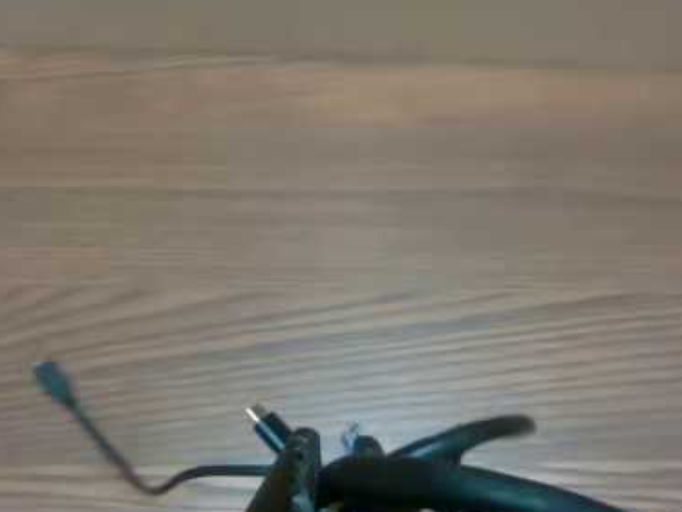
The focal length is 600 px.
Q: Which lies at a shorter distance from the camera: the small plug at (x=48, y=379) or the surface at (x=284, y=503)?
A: the surface at (x=284, y=503)
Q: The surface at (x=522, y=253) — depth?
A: 449 mm
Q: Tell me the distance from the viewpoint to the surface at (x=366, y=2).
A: 517 mm
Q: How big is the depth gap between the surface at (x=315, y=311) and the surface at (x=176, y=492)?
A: 71 mm
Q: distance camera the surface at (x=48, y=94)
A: 514 mm
